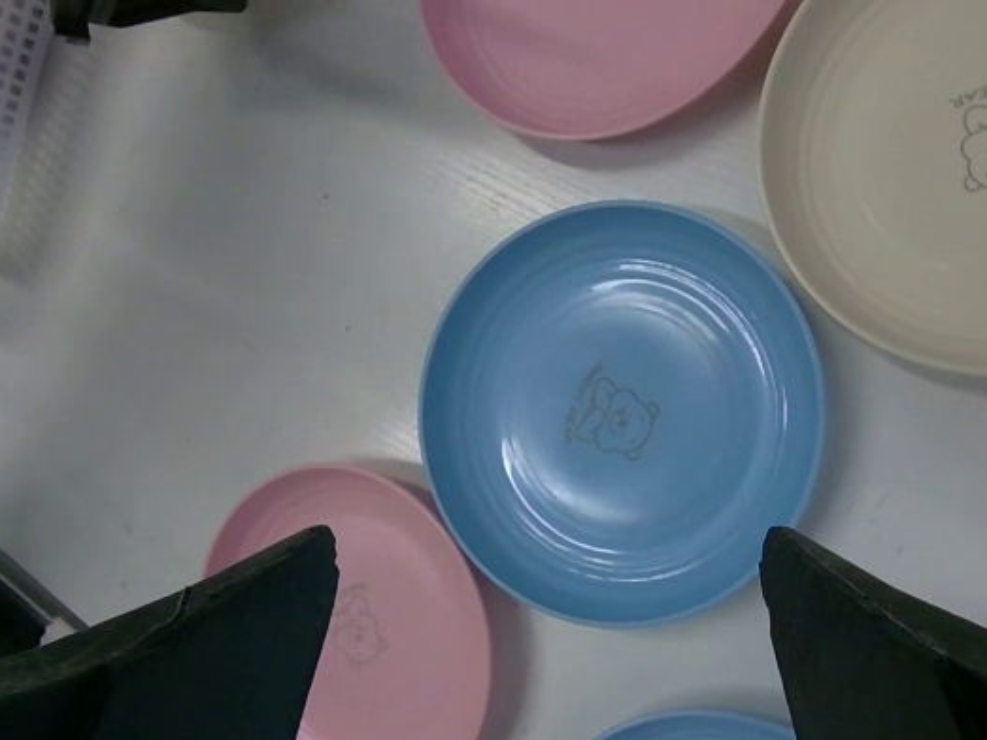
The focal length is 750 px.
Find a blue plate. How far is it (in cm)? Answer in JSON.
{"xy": [621, 410], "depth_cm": 36.5}
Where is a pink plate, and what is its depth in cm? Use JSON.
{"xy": [395, 712], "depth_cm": 42.0}
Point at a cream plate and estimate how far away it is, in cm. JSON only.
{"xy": [961, 168], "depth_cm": 30.7}
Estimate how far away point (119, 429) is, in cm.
49.8
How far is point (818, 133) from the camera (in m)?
0.327
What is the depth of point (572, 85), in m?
0.367
